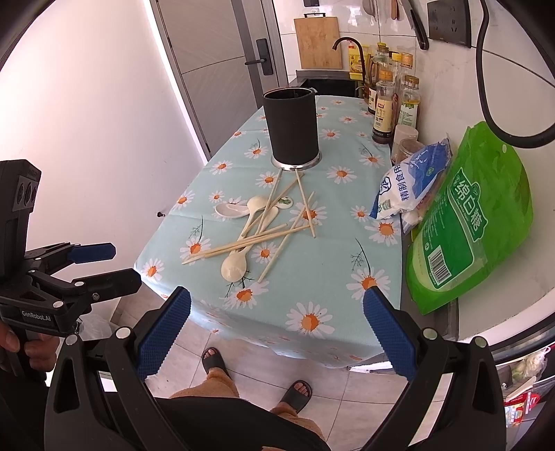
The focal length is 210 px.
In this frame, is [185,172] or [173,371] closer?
[173,371]

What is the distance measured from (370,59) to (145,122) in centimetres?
152.4

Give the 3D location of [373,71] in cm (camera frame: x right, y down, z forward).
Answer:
(32.2, -52.1, 49.5)

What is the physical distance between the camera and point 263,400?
84.0 cm

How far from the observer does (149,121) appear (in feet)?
4.165

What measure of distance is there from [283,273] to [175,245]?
218mm

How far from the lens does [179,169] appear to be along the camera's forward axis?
1720mm

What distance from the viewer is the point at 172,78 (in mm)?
1281

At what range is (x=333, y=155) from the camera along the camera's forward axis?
47.2 centimetres

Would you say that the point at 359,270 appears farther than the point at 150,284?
No

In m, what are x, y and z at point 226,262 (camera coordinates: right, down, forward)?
(-0.076, 0.049, 0.323)

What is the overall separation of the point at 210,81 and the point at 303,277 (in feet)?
5.447

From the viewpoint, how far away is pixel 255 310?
27.9cm

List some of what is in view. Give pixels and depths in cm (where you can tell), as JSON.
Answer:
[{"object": "black cylindrical utensil holder", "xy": [294, 127], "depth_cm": 38.0}, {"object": "green sugar bag", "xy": [468, 222]}, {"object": "blue-white salt bag", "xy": [409, 184], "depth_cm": 29.8}, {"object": "white ceramic spoon", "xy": [227, 210], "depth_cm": 37.8}]

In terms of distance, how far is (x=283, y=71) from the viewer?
1.122m

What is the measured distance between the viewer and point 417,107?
35.8 cm

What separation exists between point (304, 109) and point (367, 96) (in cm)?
52.9
